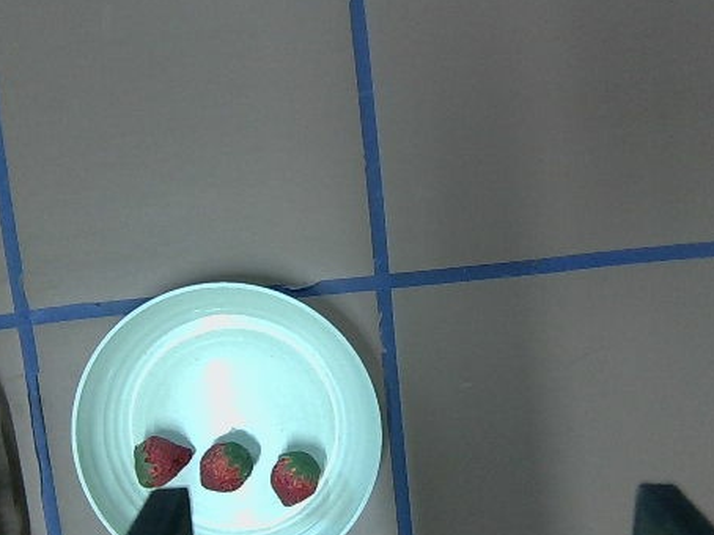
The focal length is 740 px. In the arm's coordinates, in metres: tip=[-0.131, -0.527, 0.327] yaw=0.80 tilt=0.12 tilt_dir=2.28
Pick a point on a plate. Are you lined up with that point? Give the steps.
Plate: at (214, 362)
Going straight down, the gripper lands at: (382, 343)
Gap right in the image ≈ -0.110 m
Gap up in the image ≈ -0.010 m
Image right, in the arm's axes = (cos(yaw), sin(yaw)) = (cos(0.80), sin(0.80)) = (0.697, 0.717)
Image up, in the arm's axes = (-sin(yaw), cos(yaw)) = (-0.717, 0.697)
Move = gap right · image right + gap up · image up = -0.110 · (0.697, 0.717) + (-0.010) · (-0.717, 0.697) = (-0.070, -0.086) m
Target = tip + move = (-0.131, -0.527) + (-0.070, -0.086) = (-0.201, -0.613) m
Length of the move = √((-0.070)² + (-0.086)²) = 0.111 m
Lined up (within 0.02 m)? 0.111 ≥ 0.02, so no
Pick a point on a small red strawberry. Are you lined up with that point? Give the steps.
Small red strawberry: at (159, 458)
Going straight down, the gripper lands at: (382, 343)
Gap right in the image ≈ -0.142 m
Gap up in the image ≈ -0.069 m
Image right, in the arm's axes = (cos(yaw), sin(yaw)) = (cos(0.80), sin(0.80)) = (0.697, 0.717)
Image up, in the arm's axes = (-sin(yaw), cos(yaw)) = (-0.717, 0.697)
Move = gap right · image right + gap up · image up = -0.142 · (0.697, 0.717) + (-0.069) · (-0.717, 0.697) = (-0.050, -0.150) m
Target = tip + move = (-0.131, -0.527) + (-0.050, -0.150) = (-0.181, -0.677) m
Length of the move = √((-0.050)² + (-0.150)²) = 0.158 m
Lined up (within 0.02 m)? 0.158 ≥ 0.02, so no
